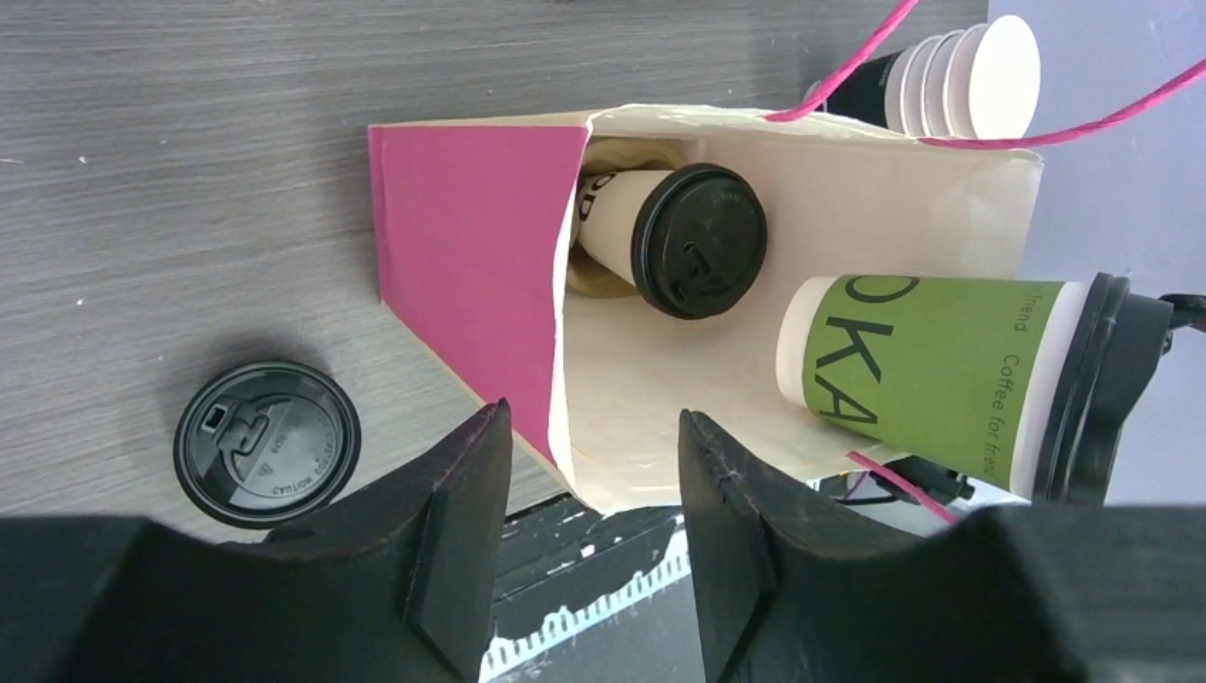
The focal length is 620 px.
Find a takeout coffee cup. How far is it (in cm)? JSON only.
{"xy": [986, 373], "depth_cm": 20.5}
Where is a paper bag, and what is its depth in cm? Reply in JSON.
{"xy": [885, 205], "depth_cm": 27.9}
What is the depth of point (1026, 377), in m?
0.196
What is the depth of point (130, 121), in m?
0.316
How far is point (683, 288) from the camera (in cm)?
30.1
